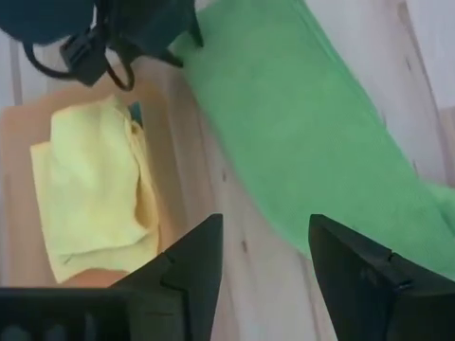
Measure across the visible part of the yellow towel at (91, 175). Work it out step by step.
Real size ≈ 17.6 cm
Endpoints: (79, 105), (108, 269)
Size in the image = √((108 - 79)² + (269 - 105)²) = 167 px
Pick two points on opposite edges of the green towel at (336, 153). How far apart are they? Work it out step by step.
Real size ≈ 14.4 cm
Endpoints: (260, 208), (381, 122)
Size in the image = √((381 - 260)² + (208 - 122)²) = 148 px
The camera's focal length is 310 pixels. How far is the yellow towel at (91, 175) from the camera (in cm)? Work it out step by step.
Distance = focal length × real size / size in the image = 310 × 17.6 / 167 = 32.7 cm
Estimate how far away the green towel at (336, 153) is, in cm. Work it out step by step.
Distance = focal length × real size / size in the image = 310 × 14.4 / 148 = 30.2 cm
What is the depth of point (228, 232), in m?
0.323
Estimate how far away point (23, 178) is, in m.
0.392
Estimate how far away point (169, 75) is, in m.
0.363
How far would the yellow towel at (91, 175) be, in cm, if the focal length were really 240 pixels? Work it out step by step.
Distance = focal length × real size / size in the image = 240 × 17.6 / 167 = 25.3 cm
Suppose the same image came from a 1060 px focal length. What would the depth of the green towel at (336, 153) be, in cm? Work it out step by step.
Distance = focal length × real size / size in the image = 1060 × 14.4 / 148 = 103.1 cm
